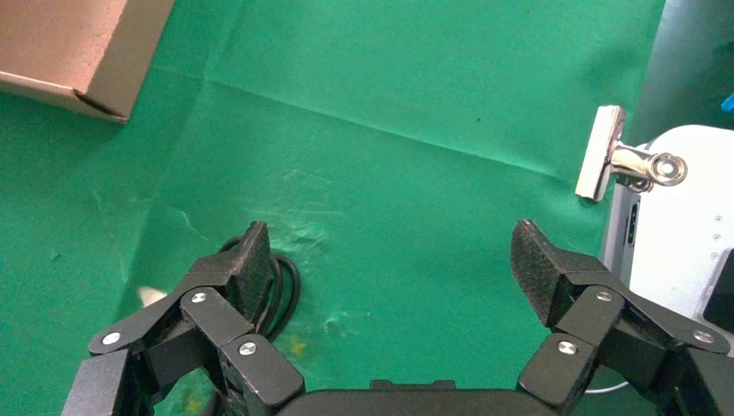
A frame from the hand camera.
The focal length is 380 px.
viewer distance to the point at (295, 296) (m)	0.289
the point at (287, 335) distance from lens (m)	0.288
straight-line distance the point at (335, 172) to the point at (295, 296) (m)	0.102
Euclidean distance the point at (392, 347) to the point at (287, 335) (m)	0.080
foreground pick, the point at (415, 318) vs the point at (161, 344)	point at (161, 344)
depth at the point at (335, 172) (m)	0.302
